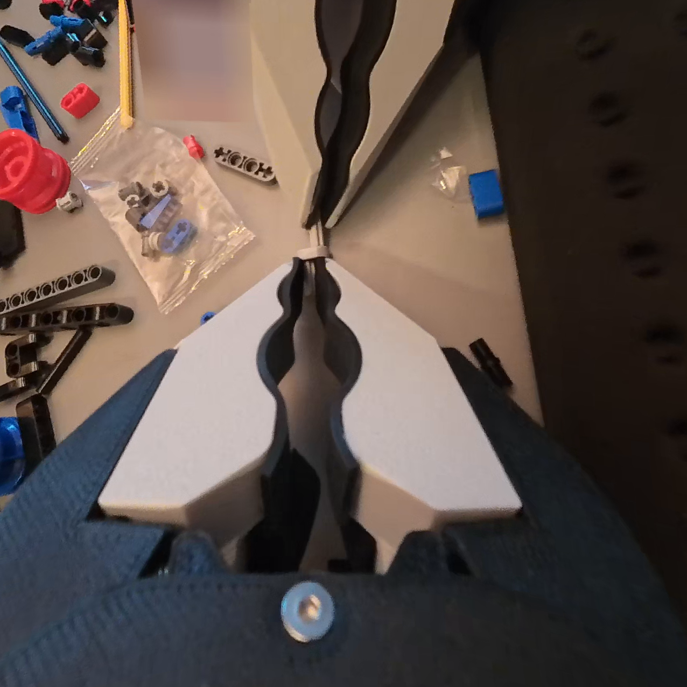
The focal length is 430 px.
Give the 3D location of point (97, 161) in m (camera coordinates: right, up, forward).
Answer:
(-0.108, 0.080, 0.176)

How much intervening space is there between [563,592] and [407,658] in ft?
0.076

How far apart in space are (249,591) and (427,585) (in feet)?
0.069

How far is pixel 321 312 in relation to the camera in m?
0.131

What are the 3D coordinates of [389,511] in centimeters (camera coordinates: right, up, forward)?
(0.7, -2.6, 7.0)

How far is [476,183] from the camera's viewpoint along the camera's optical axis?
0.138m

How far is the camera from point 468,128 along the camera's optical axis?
14.7 cm

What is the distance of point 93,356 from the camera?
16.8 centimetres

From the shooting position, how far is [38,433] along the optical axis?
0.527 ft

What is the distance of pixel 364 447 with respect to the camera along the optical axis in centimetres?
7.5

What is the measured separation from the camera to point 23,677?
1.76 inches

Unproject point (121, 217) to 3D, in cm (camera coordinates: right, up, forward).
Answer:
(-9.4, 5.4, 17.2)

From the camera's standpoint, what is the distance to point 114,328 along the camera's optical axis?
0.552 ft

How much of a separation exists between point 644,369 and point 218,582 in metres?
0.106

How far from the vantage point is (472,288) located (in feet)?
0.461
